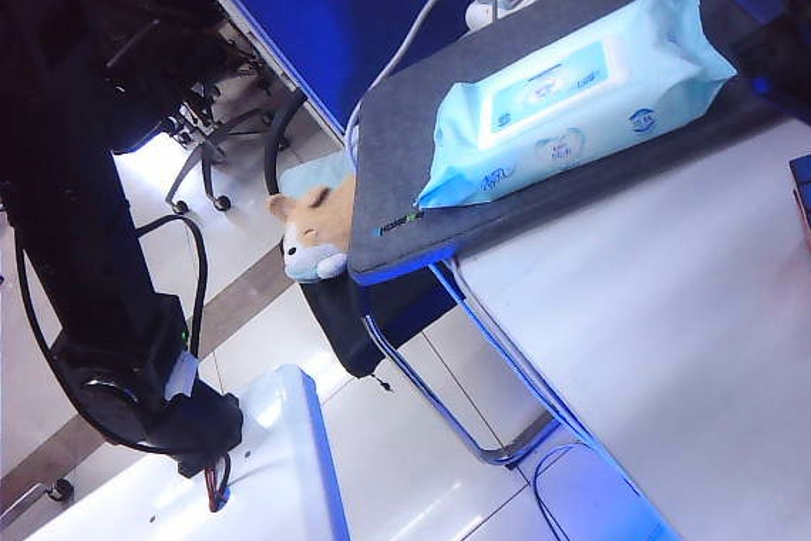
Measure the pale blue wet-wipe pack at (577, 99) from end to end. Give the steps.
Physical span ~ 21.0 cm
Opposite edges: (431, 171), (705, 38)
Span in the image = sqrt((705 - 431)**2 + (171 - 38)**2) = 305 px
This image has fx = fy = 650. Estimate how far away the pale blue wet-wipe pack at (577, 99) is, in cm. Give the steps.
Distance = focal length * physical span / span in the image = 650 * 21.0 / 305 = 44.8 cm
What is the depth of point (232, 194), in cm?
293.0
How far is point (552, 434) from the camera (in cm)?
130.0
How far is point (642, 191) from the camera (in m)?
0.457
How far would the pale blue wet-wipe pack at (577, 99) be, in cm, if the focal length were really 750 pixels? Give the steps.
Distance = focal length * physical span / span in the image = 750 * 21.0 / 305 = 51.6 cm
